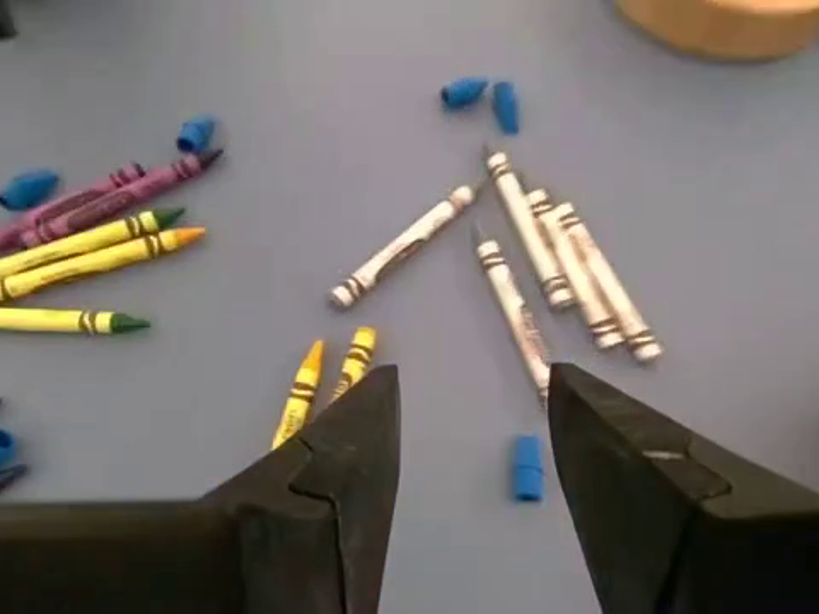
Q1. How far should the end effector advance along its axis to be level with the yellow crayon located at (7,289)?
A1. 4.3 in

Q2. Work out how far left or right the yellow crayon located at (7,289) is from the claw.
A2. Left: 6.9 in

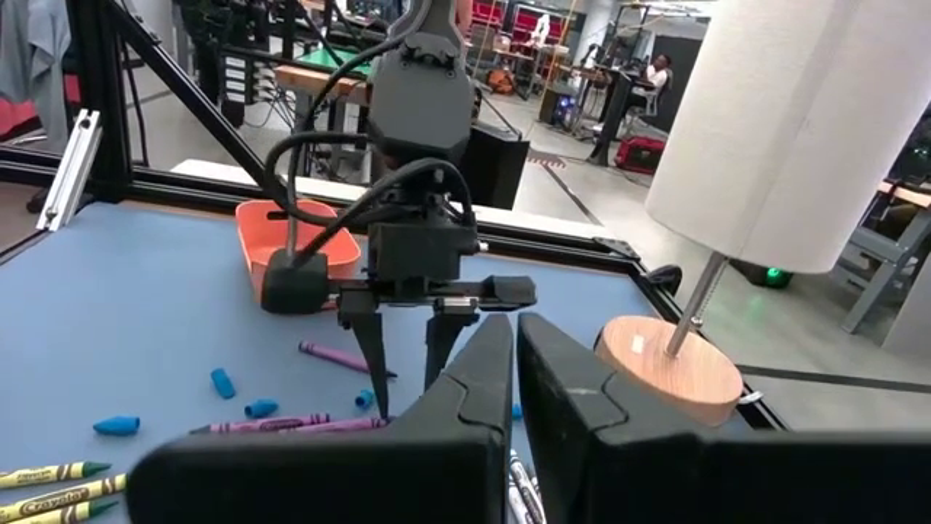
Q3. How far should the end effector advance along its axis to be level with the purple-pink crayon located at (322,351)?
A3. 10.5 in

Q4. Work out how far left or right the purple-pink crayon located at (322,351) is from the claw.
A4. Left: 5.5 in

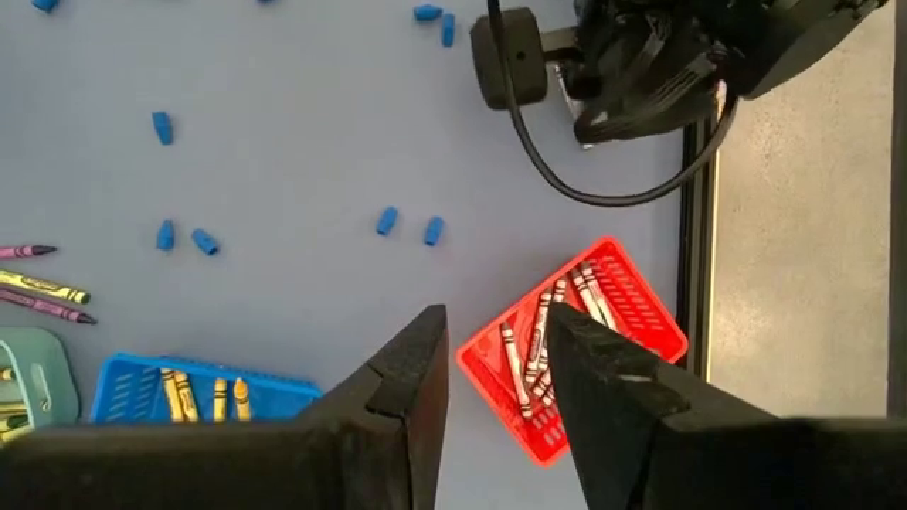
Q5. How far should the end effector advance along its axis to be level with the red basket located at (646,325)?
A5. 9.5 in

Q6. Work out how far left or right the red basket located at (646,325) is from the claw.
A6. Right: 5.9 in

